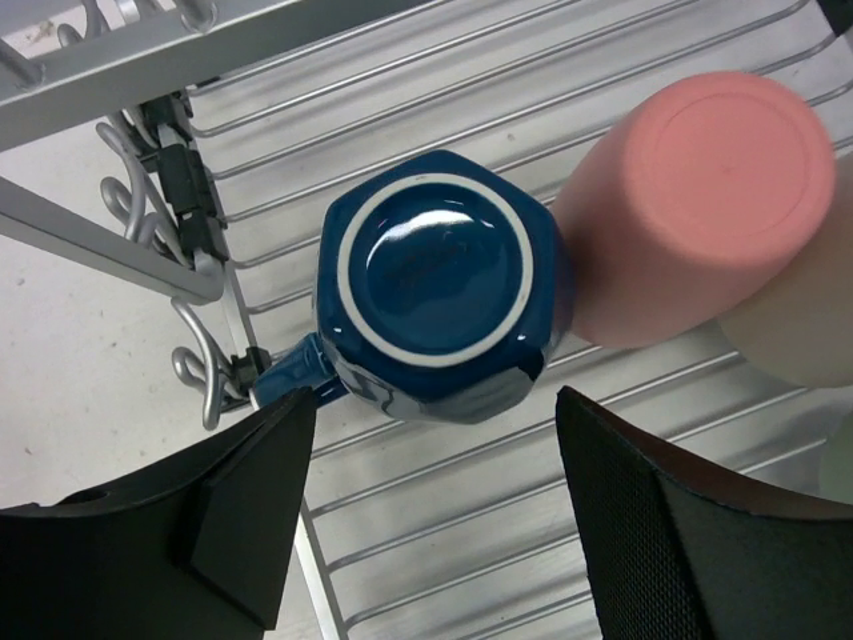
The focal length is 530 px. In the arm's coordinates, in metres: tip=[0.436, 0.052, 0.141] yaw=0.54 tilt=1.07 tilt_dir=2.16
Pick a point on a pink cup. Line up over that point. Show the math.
Pink cup: pixel (703, 192)
Going straight down, the gripper lands at: (432, 391)
Gap right in the picture ~ 0.070 m
Gap up in the picture ~ 0.047 m
Picture right, in the arm's axes = (cos(yaw), sin(yaw)) = (cos(0.54), sin(0.54)) = (0.858, 0.514)
Picture up, in the arm's axes = (-sin(yaw), cos(yaw)) = (-0.514, 0.858)
Move = gap right * picture right + gap up * picture up = 0.070 * (0.858, 0.514) + 0.047 * (-0.514, 0.858) = (0.036, 0.076) m
Target = tip + move = (0.436, 0.052) + (0.036, 0.076) = (0.472, 0.128) m
Length of the move = sqrt(0.036**2 + 0.076**2) = 0.084 m
Lined up to begin with (within 0.02 m)? 0.084 >= 0.02, so no
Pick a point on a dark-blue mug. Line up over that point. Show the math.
Dark-blue mug: pixel (445, 290)
Going straight down, the gripper lands at: (432, 391)
Gap right in the picture ~ 0.006 m
Gap up in the picture ~ 0.021 m
Picture right, in the arm's axes = (cos(yaw), sin(yaw)) = (cos(0.54), sin(0.54)) = (0.858, 0.514)
Picture up, in the arm's axes = (-sin(yaw), cos(yaw)) = (-0.514, 0.858)
Move = gap right * picture right + gap up * picture up = 0.006 * (0.858, 0.514) + 0.021 * (-0.514, 0.858) = (-0.006, 0.021) m
Target = tip + move = (0.436, 0.052) + (-0.006, 0.021) = (0.430, 0.073) m
Length of the move = sqrt((-0.006)**2 + 0.021**2) = 0.022 m
Lined up to begin with (within 0.02 m)? 0.022 >= 0.02, so no
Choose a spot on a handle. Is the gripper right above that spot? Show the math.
Handle: pixel (307, 367)
Going straight down, the gripper lands at: (432, 391)
Gap right in the picture ~ -0.042 m
Gap up in the picture ~ 0.009 m
Picture right, in the arm's axes = (cos(yaw), sin(yaw)) = (cos(0.54), sin(0.54)) = (0.858, 0.514)
Picture up, in the arm's axes = (-sin(yaw), cos(yaw)) = (-0.514, 0.858)
Move = gap right * picture right + gap up * picture up = -0.042 * (0.858, 0.514) + 0.009 * (-0.514, 0.858) = (-0.041, -0.014) m
Target = tip + move = (0.436, 0.052) + (-0.041, -0.014) = (0.395, 0.038) m
Length of the move = sqrt((-0.041)**2 + (-0.014)**2) = 0.043 m
Lined up (within 0.02 m)? 0.043 >= 0.02, so no
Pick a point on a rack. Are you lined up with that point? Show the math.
Rack: pixel (436, 532)
Going straight down, the gripper lands at: (432, 391)
Gap right in the picture ~ -0.011 m
Gap up in the picture ~ -0.063 m
Picture right, in the arm's axes = (cos(yaw), sin(yaw)) = (cos(0.54), sin(0.54)) = (0.858, 0.514)
Picture up, in the arm's axes = (-sin(yaw), cos(yaw)) = (-0.514, 0.858)
Move = gap right * picture right + gap up * picture up = -0.011 * (0.858, 0.514) + (-0.063) * (-0.514, 0.858) = (0.023, -0.060) m
Target = tip + move = (0.436, 0.052) + (0.023, -0.060) = (0.459, -0.008) m
Length of the move = sqrt(0.023**2 + (-0.060)**2) = 0.064 m
Lined up (within 0.02 m)? 0.064 >= 0.02, so no
